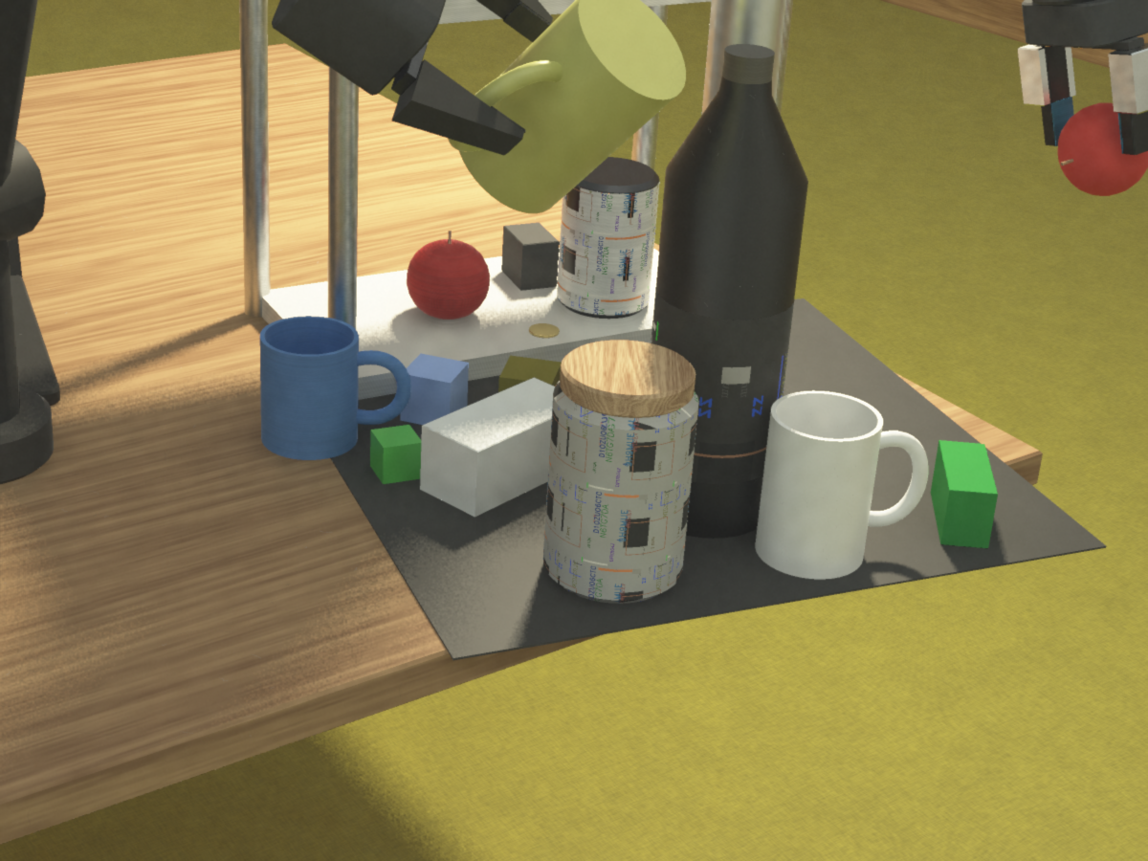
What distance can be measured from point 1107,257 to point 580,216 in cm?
236.7

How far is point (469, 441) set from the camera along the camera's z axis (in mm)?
1273

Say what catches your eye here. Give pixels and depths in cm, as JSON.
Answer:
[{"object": "coin", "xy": [543, 330], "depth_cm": 150.8}, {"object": "block", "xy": [489, 449], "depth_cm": 127.0}]

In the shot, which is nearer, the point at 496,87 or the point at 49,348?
the point at 496,87

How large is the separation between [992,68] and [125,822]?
3.333m

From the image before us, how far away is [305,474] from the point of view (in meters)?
1.326

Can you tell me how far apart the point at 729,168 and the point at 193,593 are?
0.410 metres

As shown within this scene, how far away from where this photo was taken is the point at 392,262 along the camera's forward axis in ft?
5.468

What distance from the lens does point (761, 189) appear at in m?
1.174

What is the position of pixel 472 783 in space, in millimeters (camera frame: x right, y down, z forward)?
(-110, 381, 2127)

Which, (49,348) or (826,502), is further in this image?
(49,348)

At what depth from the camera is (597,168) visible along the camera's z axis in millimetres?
1522

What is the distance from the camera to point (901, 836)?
2.089 m

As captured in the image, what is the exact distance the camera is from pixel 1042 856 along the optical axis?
2073 millimetres

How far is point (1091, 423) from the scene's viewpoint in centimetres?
301.7

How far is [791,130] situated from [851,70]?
1.705 ft

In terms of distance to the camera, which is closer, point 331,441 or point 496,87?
point 496,87

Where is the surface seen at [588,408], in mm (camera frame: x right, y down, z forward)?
(9, -13, 1146)
